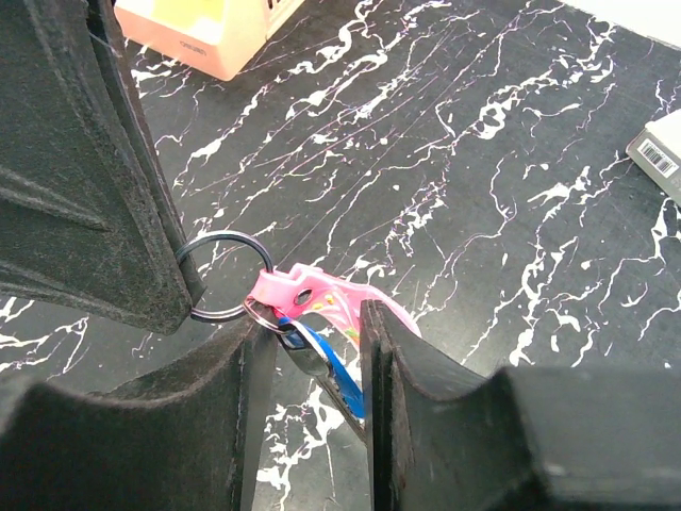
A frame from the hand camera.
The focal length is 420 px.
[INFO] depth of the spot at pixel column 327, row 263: 321 mm
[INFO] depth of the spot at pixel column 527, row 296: 303 mm
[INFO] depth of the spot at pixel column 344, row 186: 348 mm
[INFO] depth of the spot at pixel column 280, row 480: 262 mm
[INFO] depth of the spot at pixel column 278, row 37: 426 mm
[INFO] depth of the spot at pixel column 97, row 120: 83 mm
